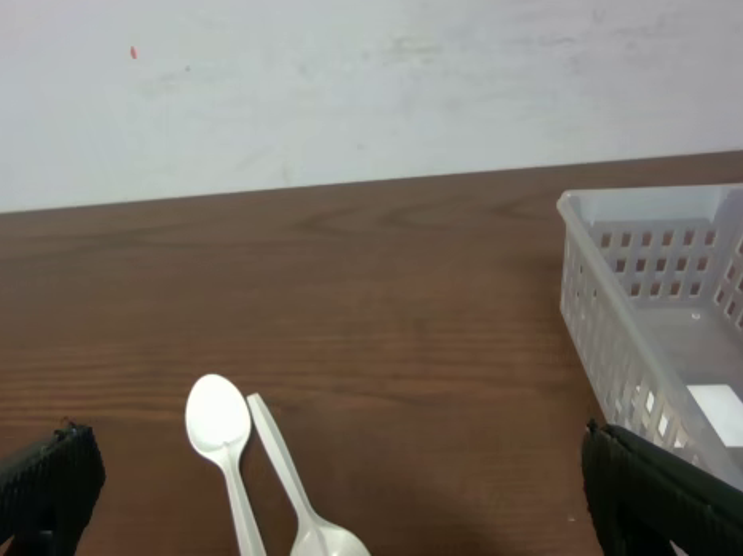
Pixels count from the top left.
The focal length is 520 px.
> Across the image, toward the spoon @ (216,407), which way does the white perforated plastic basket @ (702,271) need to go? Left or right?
Left.
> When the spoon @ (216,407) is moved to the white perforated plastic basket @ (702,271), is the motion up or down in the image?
Up.
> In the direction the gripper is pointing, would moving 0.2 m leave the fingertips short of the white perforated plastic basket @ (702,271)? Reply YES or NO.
YES.
